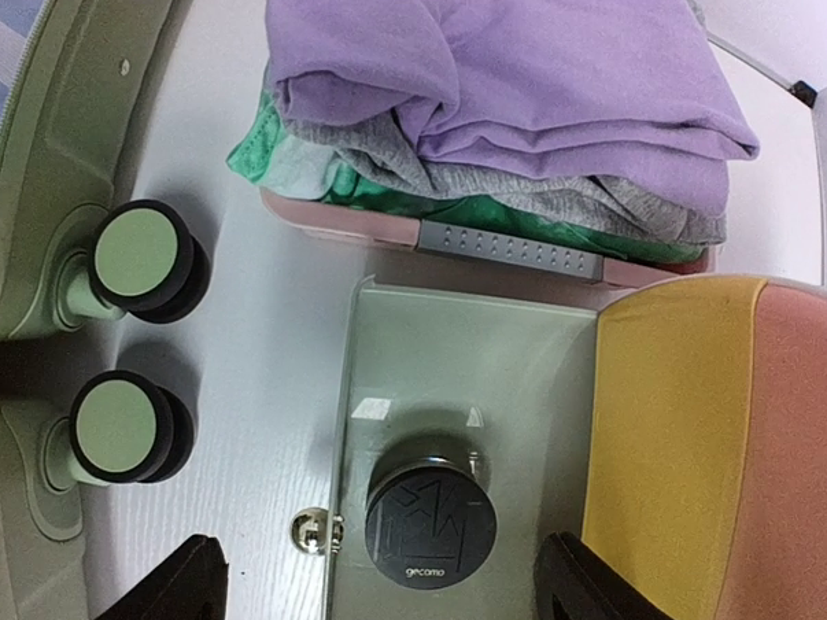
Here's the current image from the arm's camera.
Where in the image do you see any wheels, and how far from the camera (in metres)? (141, 258), 0.20 m
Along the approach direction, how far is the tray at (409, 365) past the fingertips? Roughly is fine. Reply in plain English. The axial distance from the jaws to the tray at (409, 365) is 0.09 m.
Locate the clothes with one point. (505, 76)
